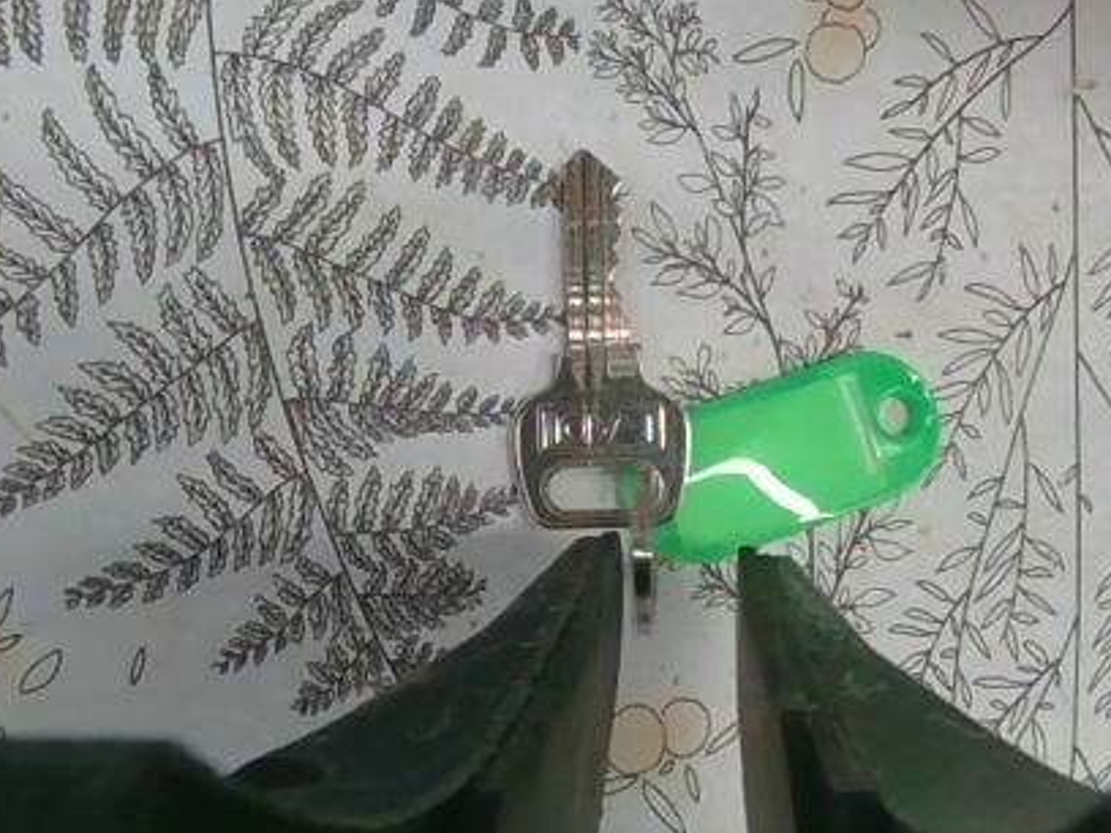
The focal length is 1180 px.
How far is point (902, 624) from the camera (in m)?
0.179
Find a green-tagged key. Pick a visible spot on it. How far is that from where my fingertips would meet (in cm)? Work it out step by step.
Where the fingertips would meet: pixel (669, 582), depth: about 14.9 cm
Green-tagged key: pixel (812, 447), depth: about 16.8 cm
Ahead = object depth - fingertip depth = 16.8 - 14.9 = 1.9 cm
Right of the fingertips: about 2.0 cm
Down from the fingertips: about -1.7 cm
Total distance = sqrt(ahead^2 + right^2 + down^2) = sqrt(1.9^2 + 2.0^2 + (-1.7)^2) = 3.2 cm
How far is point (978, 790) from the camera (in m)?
0.074
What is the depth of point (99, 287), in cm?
15.4
